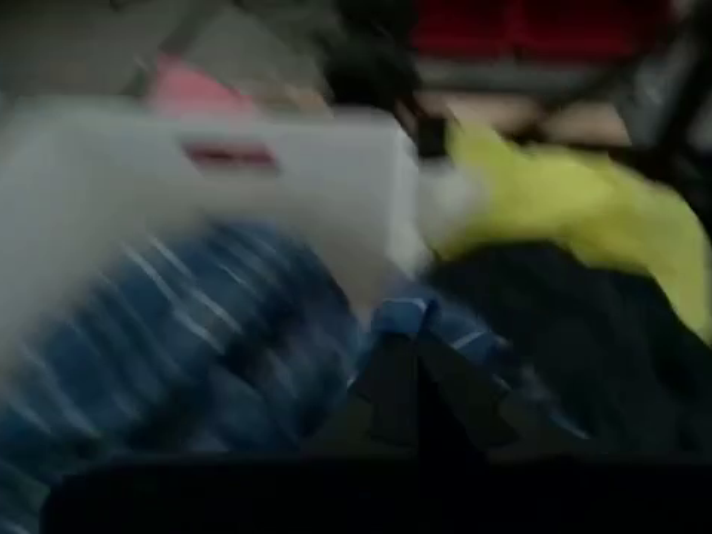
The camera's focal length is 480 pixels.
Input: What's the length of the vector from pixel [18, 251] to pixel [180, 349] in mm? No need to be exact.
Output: Roughly 157 millimetres.
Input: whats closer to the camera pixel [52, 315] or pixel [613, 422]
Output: Pretty sure it's pixel [613, 422].
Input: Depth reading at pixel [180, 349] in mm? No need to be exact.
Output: Its depth is about 298 millimetres.
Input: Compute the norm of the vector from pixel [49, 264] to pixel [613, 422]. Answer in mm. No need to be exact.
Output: It comes to 432 millimetres.
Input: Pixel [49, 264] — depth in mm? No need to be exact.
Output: 376 millimetres, roughly.
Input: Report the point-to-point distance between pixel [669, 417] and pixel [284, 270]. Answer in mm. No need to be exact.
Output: Straight line: 299 millimetres.
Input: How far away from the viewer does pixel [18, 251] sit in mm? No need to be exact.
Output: Estimated at 351 millimetres.
